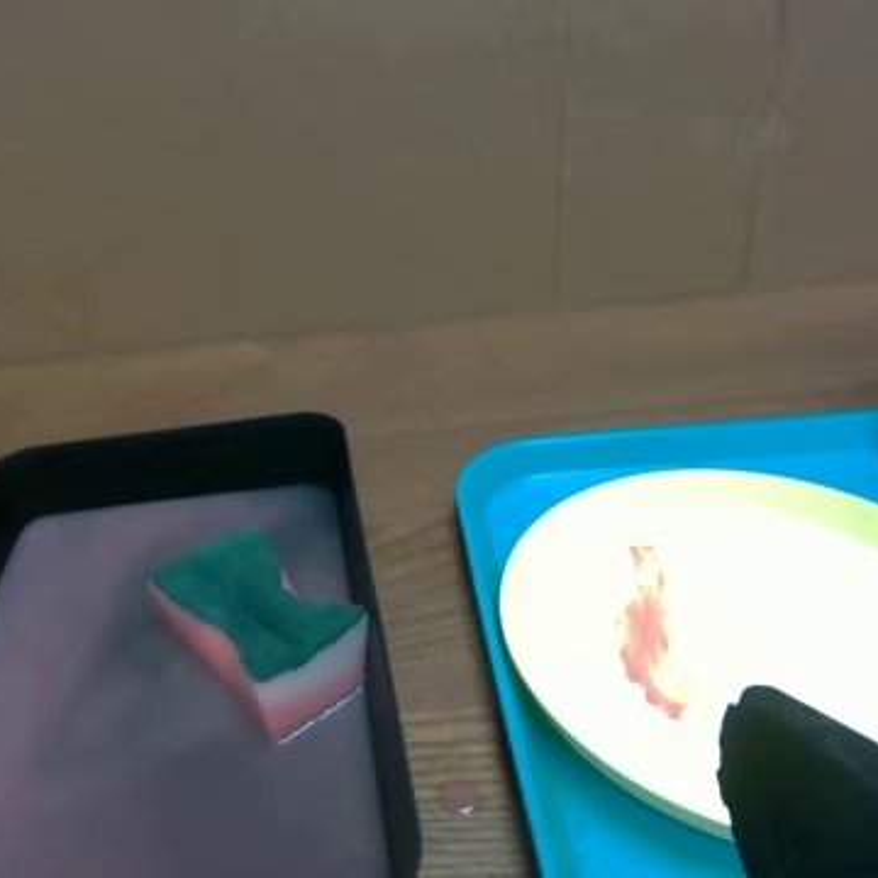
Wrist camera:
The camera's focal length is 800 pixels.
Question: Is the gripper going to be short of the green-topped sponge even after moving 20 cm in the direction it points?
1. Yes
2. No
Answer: 2. No

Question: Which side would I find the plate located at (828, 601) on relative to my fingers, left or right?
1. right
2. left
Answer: 1. right

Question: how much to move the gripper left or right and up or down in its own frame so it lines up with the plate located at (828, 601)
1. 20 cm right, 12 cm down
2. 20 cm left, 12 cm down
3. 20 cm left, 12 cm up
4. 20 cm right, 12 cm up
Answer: 1. 20 cm right, 12 cm down

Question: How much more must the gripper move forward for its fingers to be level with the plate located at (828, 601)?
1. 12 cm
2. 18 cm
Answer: 2. 18 cm

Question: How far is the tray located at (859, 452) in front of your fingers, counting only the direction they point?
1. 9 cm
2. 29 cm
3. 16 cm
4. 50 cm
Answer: 2. 29 cm

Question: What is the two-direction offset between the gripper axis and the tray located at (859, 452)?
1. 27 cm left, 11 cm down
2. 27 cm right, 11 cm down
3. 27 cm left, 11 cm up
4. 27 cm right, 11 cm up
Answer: 2. 27 cm right, 11 cm down

